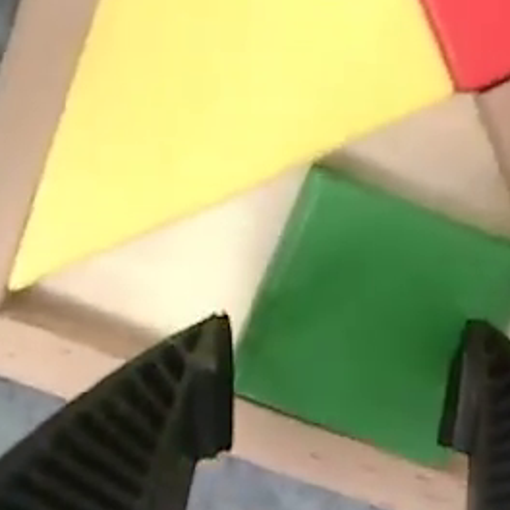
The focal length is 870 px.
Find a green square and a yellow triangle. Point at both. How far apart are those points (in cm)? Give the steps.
Green square: at (373, 284), depth ≈ 12.3 cm
Yellow triangle: at (257, 33), depth ≈ 11.6 cm
Difference across the image ≈ 3.8 cm
Depth difference = 12.3 - 11.6 = 0.7 cm
Straight-line distance = √(difference across the image² + depth difference²) = √(3.8² + 0.7²) = 3.9 cm
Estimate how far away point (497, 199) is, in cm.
12.8
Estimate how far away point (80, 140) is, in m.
0.120
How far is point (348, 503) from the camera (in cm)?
14.2
